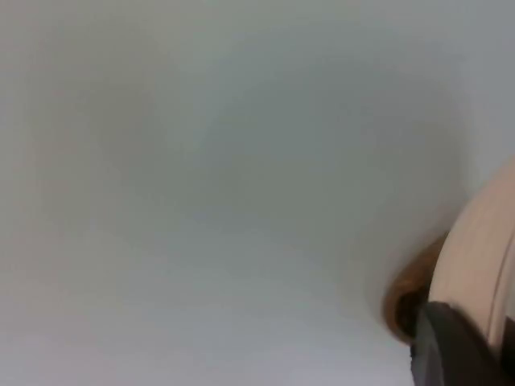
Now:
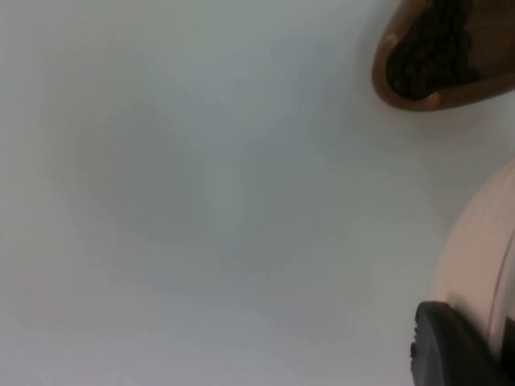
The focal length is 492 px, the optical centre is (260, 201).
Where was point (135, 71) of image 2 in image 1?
[167, 237]
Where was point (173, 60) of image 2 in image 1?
[204, 236]
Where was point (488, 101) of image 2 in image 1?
hidden
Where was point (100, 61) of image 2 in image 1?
[139, 219]
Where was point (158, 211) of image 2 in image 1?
[148, 372]
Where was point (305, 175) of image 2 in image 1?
[291, 373]
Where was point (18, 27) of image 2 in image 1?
[71, 167]
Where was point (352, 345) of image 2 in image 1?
out of view
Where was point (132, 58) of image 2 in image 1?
[168, 224]
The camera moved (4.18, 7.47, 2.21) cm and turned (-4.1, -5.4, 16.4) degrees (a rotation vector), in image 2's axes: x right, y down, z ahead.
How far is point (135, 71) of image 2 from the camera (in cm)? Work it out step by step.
Same point in image 1: (167, 237)
Lens distortion: small
With the camera's turn undone = (167, 237) rotated by (4.1, 5.4, -16.4) degrees = (223, 220)
Disparity in y = 220 - 71 = 149 px
Pixels from centre = 220 - 201 = 19 px
Depth = (focal length * move down - pixels from centre * move ahead) / disparity = (492 * 7.47 - 19 * 2.21) / 149 = (3675.24 - 41.99) / 149 = 3633.25 / 149 = 24.4 cm
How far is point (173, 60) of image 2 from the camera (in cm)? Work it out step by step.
Same point in image 1: (204, 236)
Lens distortion: small
With the camera's turn undone = (204, 236) rotated by (4.1, 5.4, -16.4) degrees = (257, 209)
Disparity in y = 209 - 60 = 149 px
Pixels from centre = 209 - 201 = 8 px
Depth = (focal length * move down - pixels from centre * move ahead) / disparity = (492 * 7.47 - 8 * 2.21) / 149 = (3675.24 - 17.68) / 149 = 3657.56 / 149 = 24.5 cm
